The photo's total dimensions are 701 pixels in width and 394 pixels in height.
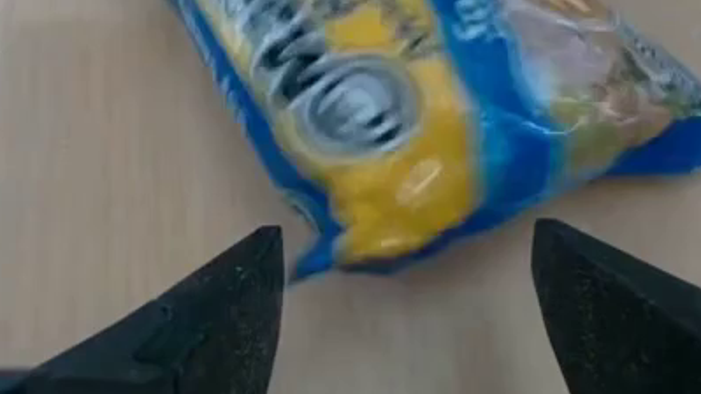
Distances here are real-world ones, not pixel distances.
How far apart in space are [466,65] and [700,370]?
0.224ft

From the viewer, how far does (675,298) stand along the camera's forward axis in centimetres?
7.4

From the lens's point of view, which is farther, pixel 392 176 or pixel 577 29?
pixel 577 29

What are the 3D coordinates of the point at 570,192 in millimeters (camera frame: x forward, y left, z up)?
(134, -51, 1)

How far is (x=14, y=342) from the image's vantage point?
10.7 centimetres

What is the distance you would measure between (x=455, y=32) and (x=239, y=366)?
0.08m

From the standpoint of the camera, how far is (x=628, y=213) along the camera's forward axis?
132mm

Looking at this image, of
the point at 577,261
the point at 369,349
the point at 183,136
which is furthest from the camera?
the point at 183,136

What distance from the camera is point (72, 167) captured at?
0.13 meters

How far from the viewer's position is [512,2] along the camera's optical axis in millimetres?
125

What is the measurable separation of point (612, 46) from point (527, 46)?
0.076ft

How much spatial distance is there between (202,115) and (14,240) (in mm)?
48

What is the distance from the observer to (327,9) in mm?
117

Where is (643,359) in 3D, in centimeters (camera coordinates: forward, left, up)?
(7.4, -3.8, -2.1)

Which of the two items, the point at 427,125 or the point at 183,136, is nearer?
the point at 427,125

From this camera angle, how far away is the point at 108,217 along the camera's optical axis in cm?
12.1

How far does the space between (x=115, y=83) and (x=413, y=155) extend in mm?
81

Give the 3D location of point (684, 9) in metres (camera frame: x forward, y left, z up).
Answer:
(0.175, -0.105, 0.059)

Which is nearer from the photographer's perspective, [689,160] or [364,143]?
[364,143]

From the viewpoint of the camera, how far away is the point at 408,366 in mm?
110

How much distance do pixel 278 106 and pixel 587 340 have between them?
2.67 inches

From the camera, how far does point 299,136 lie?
109 millimetres

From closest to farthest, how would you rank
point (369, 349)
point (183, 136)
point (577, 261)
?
point (577, 261) < point (369, 349) < point (183, 136)
